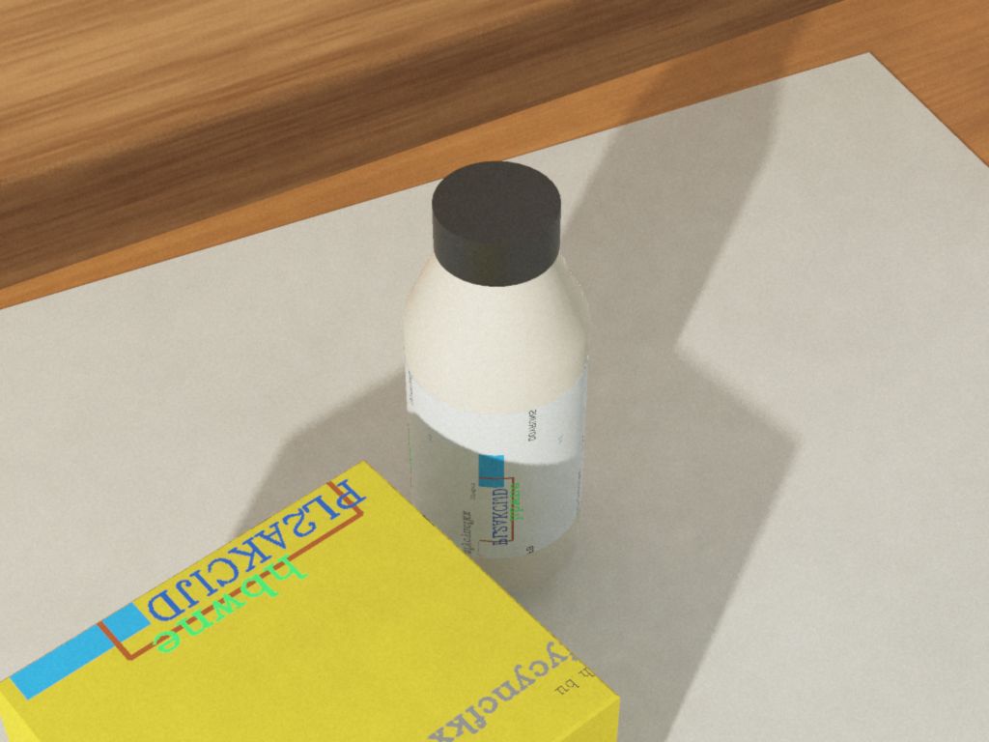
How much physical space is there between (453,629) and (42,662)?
87 millimetres

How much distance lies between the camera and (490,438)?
1.482 feet

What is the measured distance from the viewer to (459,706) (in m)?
0.38

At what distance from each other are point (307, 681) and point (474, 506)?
95 millimetres

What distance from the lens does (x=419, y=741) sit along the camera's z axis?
1.238 feet

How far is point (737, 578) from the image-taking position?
49.9cm

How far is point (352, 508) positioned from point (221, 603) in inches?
1.50

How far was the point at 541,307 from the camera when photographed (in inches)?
17.09

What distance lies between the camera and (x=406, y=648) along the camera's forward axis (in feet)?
1.29

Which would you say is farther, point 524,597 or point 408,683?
point 524,597

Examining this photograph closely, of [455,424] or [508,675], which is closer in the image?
[508,675]

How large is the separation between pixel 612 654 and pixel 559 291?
0.10 meters

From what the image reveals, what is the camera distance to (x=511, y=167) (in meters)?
0.44

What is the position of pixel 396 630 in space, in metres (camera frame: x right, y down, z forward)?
(-0.021, 0.056, 0.397)

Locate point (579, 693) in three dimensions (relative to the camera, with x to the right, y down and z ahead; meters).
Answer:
(0.018, 0.067, 0.386)

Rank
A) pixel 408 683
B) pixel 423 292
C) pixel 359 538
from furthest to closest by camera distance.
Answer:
pixel 423 292 > pixel 359 538 > pixel 408 683

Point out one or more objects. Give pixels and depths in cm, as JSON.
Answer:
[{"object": "bottle", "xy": [498, 375], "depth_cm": 43.7}]

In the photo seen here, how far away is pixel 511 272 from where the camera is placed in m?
0.42
